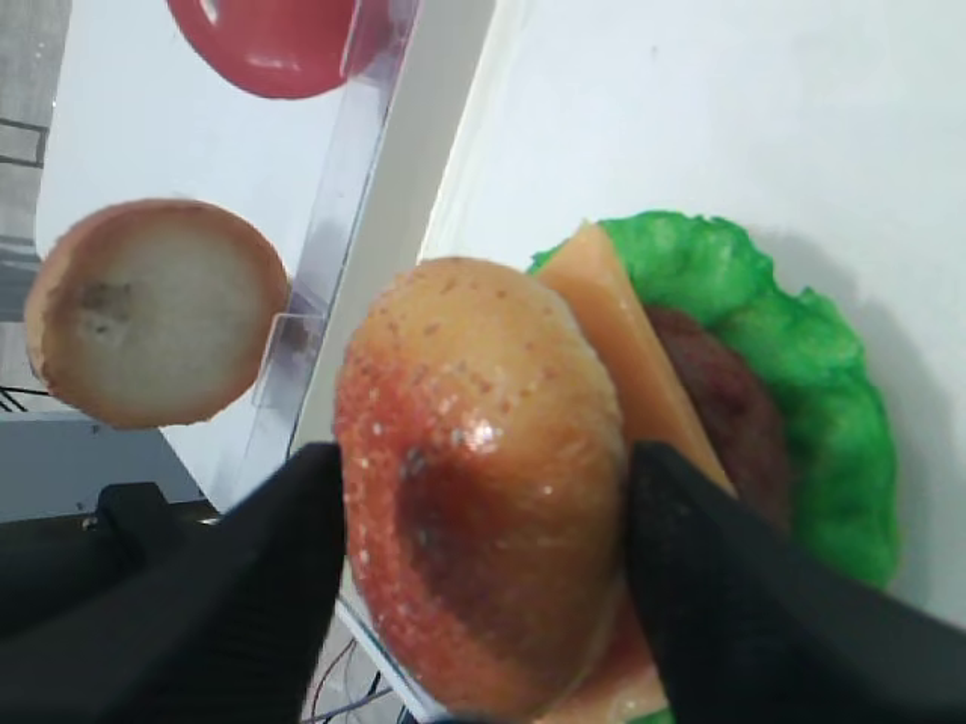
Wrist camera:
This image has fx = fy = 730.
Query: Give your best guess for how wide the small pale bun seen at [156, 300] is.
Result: 91 millimeters.
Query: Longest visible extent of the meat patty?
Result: 43 millimeters.
